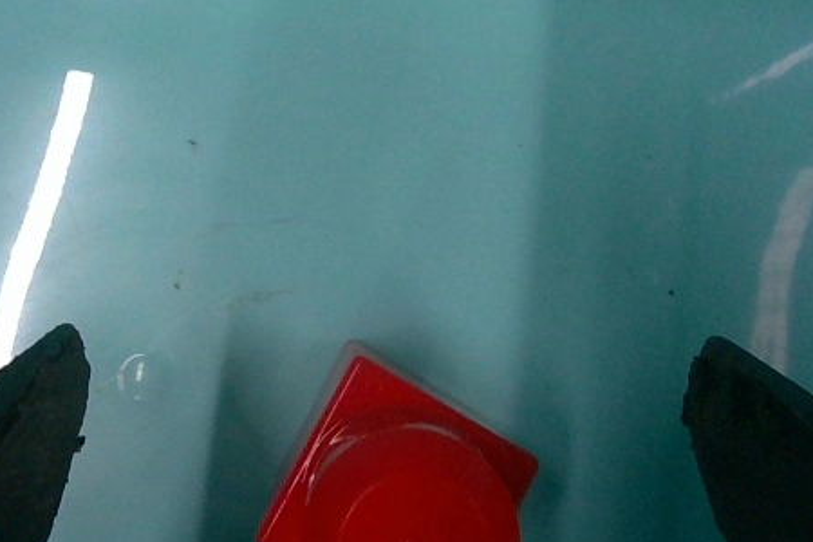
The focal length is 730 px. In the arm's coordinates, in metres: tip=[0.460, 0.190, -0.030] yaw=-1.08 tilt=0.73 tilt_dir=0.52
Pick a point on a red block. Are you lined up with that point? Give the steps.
Red block: at (398, 508)
Going straight down, the gripper lands at: (375, 354)
Error right in the picture ~ 0.002 m
Error up in the picture ~ -0.018 m
Picture right, in the arm's axes = (cos(yaw), sin(yaw)) = (cos(-1.08), sin(-1.08)) = (0.471, -0.882)
Picture up, in the arm's axes = (-sin(yaw), cos(yaw)) = (0.882, 0.471)
Move = error right * picture right + error up * picture up = 0.002 * (0.471, -0.882) + (-0.018) * (0.882, 0.471) = (-0.015, -0.010) m
Goal = tip + move = (0.460, 0.190) + (-0.015, -0.010) = (0.445, 0.180) m
Length of the move = sqrt((-0.015)**2 + (-0.010)**2) = 0.018 m
Lined up (within 0.02 m)? 0.018 < 0.02, so yes
